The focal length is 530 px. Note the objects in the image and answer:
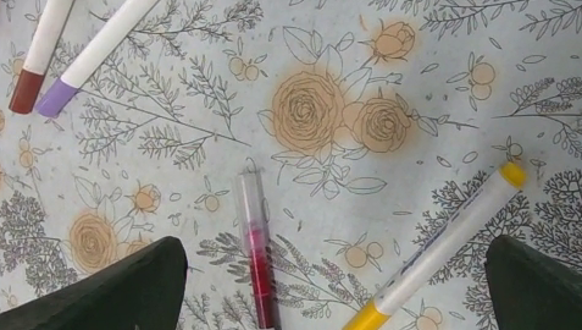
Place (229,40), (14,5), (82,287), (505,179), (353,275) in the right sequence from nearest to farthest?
(82,287) < (505,179) < (353,275) < (229,40) < (14,5)

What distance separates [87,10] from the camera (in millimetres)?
337

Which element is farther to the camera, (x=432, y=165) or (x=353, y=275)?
(x=353, y=275)

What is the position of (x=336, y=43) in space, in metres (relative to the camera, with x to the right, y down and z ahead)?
(0.023, -0.060, 0.262)

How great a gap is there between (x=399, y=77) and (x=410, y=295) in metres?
0.103

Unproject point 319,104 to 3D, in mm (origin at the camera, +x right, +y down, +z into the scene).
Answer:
(15, -30, 269)

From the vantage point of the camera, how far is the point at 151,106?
1.045 feet

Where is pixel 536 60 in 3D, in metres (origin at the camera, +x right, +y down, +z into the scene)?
(0.106, -0.045, 0.220)

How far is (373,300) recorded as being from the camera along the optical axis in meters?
0.253

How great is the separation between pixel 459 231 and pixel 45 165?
273mm

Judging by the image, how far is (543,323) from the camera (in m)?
0.102

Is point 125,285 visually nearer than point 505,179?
Yes

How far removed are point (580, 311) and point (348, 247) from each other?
18.2 centimetres

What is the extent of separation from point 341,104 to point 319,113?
13 mm

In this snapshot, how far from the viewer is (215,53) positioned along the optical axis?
296 mm

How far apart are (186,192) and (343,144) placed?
101mm

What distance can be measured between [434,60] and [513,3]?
4.1 centimetres

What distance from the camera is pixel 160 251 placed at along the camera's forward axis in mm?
133

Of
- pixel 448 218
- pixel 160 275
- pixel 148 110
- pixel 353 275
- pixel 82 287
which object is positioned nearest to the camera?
pixel 82 287

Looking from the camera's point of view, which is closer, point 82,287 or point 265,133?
point 82,287

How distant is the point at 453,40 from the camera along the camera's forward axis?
23.6 cm

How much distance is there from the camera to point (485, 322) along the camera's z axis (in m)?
0.235

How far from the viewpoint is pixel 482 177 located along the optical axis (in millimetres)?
233
